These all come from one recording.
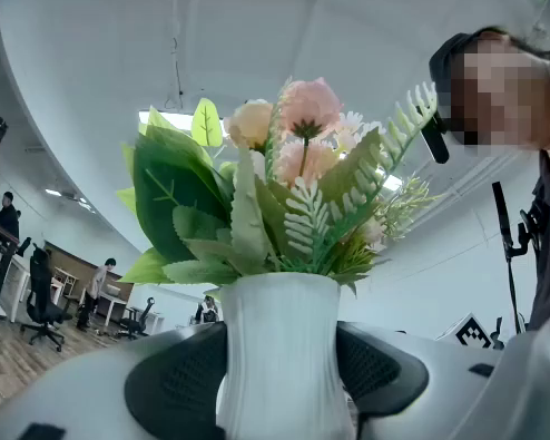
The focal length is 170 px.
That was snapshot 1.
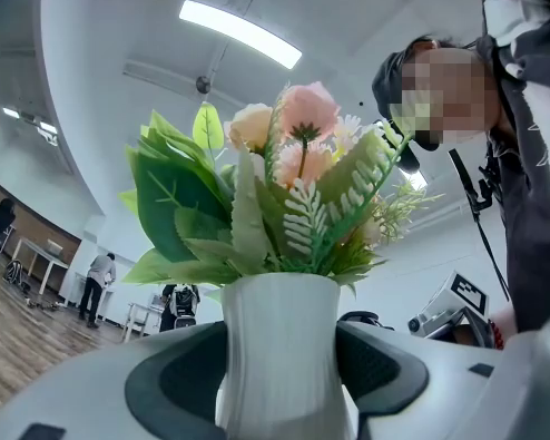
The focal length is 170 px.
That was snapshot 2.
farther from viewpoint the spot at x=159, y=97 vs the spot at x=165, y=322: The spot at x=159, y=97
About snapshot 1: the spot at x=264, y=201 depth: 0.08 metres
